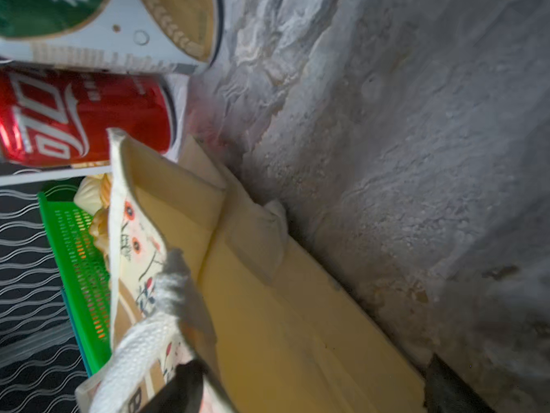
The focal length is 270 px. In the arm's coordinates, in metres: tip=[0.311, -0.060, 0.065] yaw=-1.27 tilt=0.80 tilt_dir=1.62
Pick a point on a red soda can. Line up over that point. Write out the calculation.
Red soda can: pixel (49, 111)
Spot straight below the gripper: (390, 307)
Error right in the picture ≈ -0.212 m
Error up in the picture ≈ 0.088 m
Picture right, in the arm's axes = (cos(yaw), sin(yaw)) = (cos(-1.27), sin(-1.27)) = (0.296, -0.955)
Picture up, in the arm's axes = (-sin(yaw), cos(yaw)) = (0.955, 0.296)
Move = error right × picture right + error up × picture up = -0.212 × (0.296, -0.955) + 0.088 × (0.955, 0.296) = (0.021, 0.229) m
Goal = tip + move = (0.311, -0.060) + (0.021, 0.229) = (0.332, 0.169) m
Distance to move = √(0.021² + 0.229²) = 0.230 m
Lined up already (within 0.02 m)? 0.230 ≥ 0.02, so no
